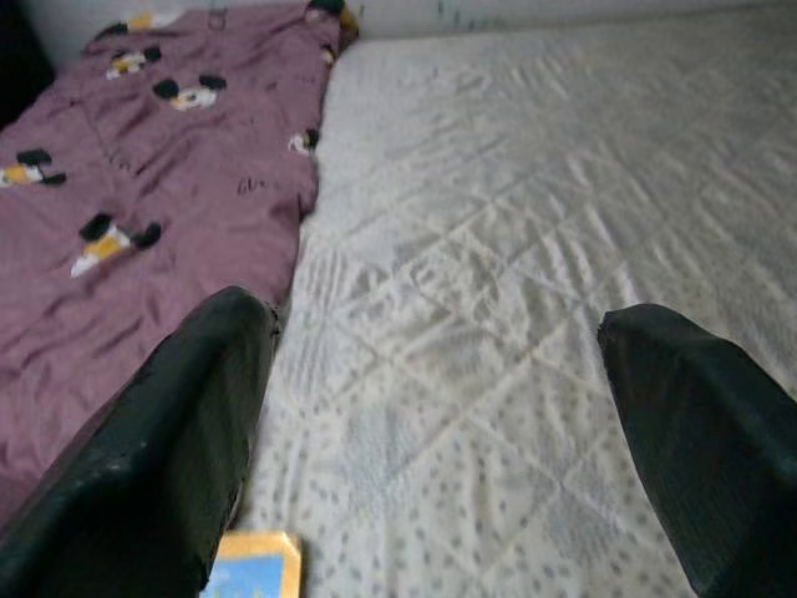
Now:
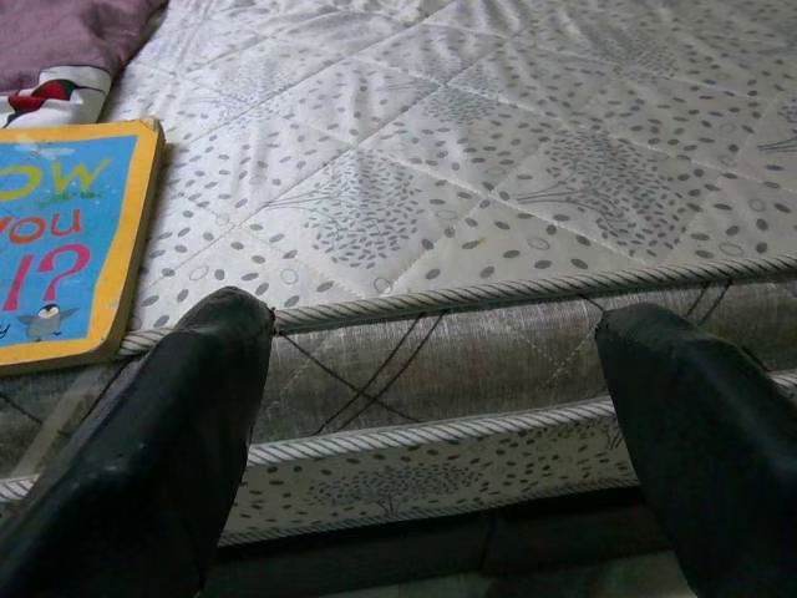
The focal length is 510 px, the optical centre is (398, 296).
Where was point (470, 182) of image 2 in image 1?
out of view
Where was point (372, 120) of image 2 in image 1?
[494, 537]
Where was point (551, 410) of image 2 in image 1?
out of view
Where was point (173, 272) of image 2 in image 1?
out of view
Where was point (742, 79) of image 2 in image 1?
out of view
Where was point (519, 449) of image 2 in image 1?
out of view
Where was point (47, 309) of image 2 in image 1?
out of view
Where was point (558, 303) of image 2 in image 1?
out of view
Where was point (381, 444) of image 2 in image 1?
out of view
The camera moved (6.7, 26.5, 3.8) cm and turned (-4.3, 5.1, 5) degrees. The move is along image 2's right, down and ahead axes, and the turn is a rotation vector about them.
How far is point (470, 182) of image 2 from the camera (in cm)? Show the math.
Same point in image 1: out of view, so can't triangulate
Estimated depth ~ 29.8 cm
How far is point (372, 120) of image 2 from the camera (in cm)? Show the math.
Same point in image 1: (494, 537)
Lens distortion: small
Without the rotation = (494, 537) rotated by (4.3, -5.1, -5) degrees = (463, 482)
Disparity in y = 482 - 120 = 362 px
Pixels from centre = 482 - 296 = 186 px
Depth = (focal length * move down - pixels from centre * move ahead) / disparity = (510 * 26.5 - 186 * 3.8) / 362 = (13515 - 706.8) / 362 = 12808.2 / 362 = 35.4 cm
